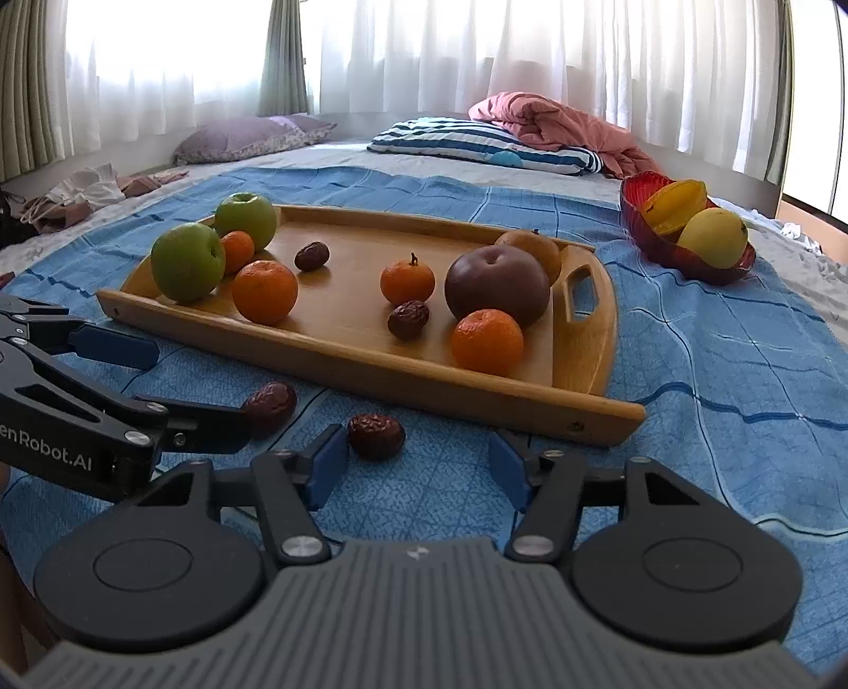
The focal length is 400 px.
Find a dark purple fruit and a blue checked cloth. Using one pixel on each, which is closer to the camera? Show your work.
Dark purple fruit: at (375, 436), depth ≈ 16.1 cm
Blue checked cloth: at (737, 371), depth ≈ 22.8 cm
Comparison: 16.1 < 22.8
Closer to the camera: dark purple fruit
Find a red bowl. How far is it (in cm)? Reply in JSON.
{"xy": [643, 185], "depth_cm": 48.6}
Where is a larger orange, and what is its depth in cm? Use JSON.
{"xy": [263, 285], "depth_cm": 22.5}
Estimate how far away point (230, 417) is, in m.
0.130
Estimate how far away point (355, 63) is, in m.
1.496
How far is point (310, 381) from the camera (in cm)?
20.7
